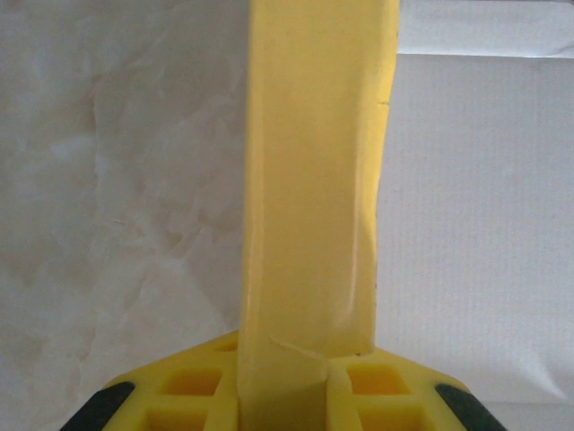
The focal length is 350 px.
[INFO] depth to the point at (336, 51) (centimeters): 6
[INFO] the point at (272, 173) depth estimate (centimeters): 6
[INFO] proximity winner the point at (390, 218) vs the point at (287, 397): point at (287, 397)
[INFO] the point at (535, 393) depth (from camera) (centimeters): 19
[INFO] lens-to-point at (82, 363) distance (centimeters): 19
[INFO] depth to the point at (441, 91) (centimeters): 19
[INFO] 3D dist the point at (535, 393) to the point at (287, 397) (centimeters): 20
